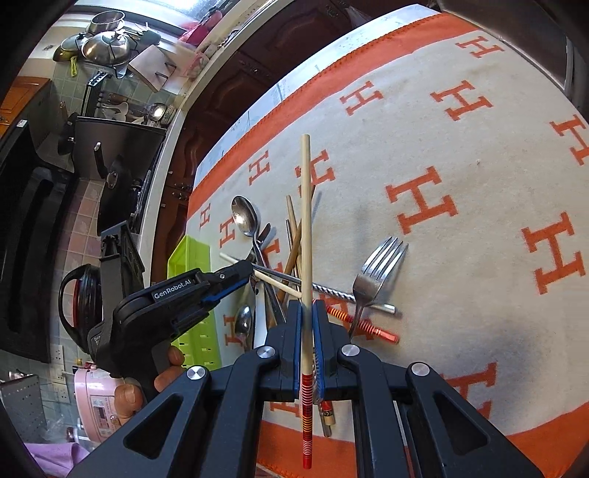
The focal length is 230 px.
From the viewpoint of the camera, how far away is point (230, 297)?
300 mm

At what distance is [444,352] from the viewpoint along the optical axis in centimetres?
12.1

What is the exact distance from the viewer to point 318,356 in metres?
0.08

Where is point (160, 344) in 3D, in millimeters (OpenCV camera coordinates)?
(-120, 77, 149)

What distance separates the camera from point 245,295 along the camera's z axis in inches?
10.85

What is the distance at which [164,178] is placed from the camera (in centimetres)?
57.9

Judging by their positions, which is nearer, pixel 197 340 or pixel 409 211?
pixel 409 211

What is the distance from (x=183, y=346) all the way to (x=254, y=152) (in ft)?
1.19

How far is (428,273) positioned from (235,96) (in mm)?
937

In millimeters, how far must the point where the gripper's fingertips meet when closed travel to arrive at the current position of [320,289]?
69

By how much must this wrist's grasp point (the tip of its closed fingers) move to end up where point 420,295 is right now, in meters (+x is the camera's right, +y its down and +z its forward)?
(0.080, -0.006, 0.012)

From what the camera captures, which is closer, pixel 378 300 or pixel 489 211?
pixel 489 211

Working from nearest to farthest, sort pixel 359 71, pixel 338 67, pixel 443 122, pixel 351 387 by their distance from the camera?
pixel 351 387 → pixel 443 122 → pixel 359 71 → pixel 338 67

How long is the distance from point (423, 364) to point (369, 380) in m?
0.02

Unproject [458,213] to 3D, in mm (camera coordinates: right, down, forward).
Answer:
(109, -27, 132)

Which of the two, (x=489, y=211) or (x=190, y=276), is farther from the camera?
(x=190, y=276)

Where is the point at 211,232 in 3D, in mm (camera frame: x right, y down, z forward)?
(-165, -34, 378)

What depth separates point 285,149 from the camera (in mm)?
278

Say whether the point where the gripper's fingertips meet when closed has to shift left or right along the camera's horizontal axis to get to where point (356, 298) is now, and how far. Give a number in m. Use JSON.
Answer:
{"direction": "right", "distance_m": 0.036}

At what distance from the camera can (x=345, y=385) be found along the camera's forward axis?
6.6cm

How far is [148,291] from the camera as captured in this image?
5.31 inches

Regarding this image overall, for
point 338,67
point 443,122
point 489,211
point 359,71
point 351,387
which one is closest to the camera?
point 351,387

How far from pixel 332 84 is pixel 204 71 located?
0.82 metres

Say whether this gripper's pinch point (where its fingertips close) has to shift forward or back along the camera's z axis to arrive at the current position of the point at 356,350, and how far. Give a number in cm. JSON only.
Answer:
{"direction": "back", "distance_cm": 5.1}

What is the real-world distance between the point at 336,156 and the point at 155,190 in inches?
22.88

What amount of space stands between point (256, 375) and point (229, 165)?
0.40 m

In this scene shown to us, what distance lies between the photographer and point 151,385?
130 millimetres
